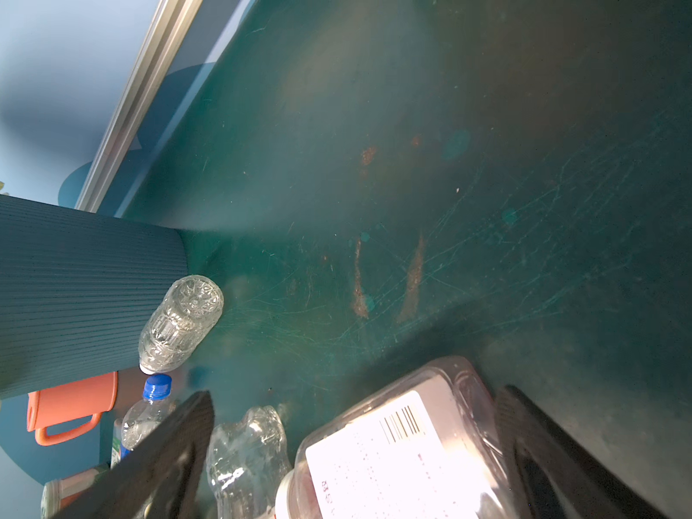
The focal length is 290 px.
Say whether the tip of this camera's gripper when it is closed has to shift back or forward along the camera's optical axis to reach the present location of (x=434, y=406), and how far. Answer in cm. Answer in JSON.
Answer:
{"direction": "forward", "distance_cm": 4.4}

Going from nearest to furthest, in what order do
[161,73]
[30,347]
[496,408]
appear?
1. [496,408]
2. [30,347]
3. [161,73]

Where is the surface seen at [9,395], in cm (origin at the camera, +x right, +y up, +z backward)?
(-35.7, -13.4, -31.6)

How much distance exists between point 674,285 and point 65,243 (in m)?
0.490

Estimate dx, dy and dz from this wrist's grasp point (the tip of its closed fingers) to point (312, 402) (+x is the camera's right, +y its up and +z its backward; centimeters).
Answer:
(-2.6, -6.5, -15.0)

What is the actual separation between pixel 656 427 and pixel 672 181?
0.093 meters

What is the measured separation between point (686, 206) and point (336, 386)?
0.215 metres

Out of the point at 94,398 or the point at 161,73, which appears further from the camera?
the point at 94,398

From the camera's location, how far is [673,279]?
0.391ft

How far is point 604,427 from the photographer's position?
5.20 inches

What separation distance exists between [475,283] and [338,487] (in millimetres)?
133

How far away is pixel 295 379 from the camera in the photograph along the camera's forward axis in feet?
0.860

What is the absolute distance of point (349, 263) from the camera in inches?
9.05

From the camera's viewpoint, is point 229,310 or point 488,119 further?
point 229,310

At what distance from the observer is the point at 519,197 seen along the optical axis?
0.155 meters

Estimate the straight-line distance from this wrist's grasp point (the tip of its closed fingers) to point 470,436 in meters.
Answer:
0.077

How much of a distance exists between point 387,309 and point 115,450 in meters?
0.516

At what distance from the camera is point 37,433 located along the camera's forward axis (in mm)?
549

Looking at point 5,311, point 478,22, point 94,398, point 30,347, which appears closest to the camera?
point 478,22

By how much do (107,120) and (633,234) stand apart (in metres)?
0.665

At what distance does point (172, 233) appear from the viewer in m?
0.435

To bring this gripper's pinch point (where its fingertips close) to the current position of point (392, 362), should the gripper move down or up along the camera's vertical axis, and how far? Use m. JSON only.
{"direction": "down", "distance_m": 0.020}

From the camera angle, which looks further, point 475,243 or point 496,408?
point 475,243

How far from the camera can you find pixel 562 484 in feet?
0.227

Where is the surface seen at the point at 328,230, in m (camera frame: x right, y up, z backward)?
(-0.014, 0.024, -0.246)

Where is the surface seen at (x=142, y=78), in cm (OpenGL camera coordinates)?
(-26.7, 22.3, -36.4)

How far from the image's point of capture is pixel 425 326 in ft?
0.612
